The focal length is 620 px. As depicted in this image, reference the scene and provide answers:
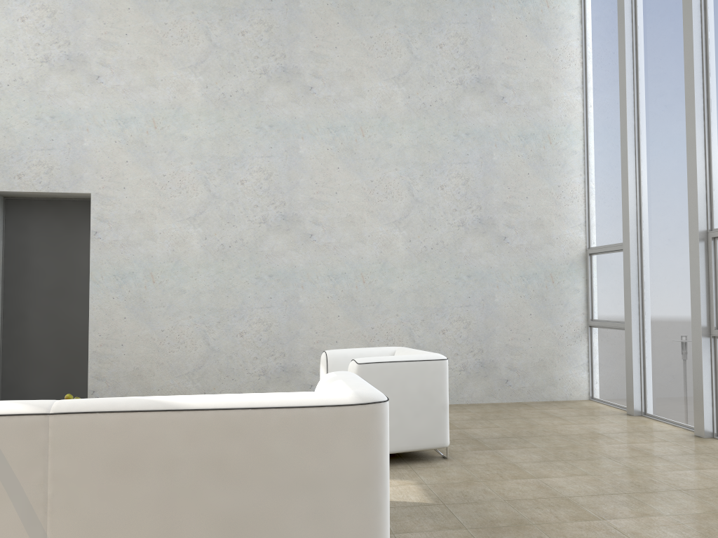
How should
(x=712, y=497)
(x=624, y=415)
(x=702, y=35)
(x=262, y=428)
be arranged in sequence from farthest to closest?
(x=624, y=415), (x=702, y=35), (x=712, y=497), (x=262, y=428)

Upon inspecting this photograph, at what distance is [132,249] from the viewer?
594 cm

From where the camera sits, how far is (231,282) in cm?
608

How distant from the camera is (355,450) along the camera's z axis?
2.47 meters

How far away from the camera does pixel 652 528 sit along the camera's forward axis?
116 inches

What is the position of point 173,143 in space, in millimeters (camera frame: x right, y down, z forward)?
(-1804, -1224, 6049)

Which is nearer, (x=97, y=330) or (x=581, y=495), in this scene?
(x=581, y=495)

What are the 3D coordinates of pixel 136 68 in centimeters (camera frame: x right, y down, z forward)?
(-216, -195, 603)

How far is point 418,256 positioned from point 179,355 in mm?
2565

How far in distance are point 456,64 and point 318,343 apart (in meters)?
3.26

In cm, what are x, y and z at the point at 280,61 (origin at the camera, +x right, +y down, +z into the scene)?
(-79, -209, 626)

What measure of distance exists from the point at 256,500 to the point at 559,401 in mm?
4847

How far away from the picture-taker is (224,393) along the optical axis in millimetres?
6021

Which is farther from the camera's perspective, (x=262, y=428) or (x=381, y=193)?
(x=381, y=193)

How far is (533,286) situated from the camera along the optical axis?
21.6ft

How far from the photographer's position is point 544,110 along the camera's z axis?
22.0ft

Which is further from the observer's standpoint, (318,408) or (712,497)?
(712,497)

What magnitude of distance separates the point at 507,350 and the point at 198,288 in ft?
10.6

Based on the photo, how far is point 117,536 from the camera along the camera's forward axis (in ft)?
7.58

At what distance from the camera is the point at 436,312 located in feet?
21.0

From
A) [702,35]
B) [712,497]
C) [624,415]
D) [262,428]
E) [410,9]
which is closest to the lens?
[262,428]

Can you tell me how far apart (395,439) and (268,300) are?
2.50 meters

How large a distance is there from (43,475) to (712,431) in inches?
185
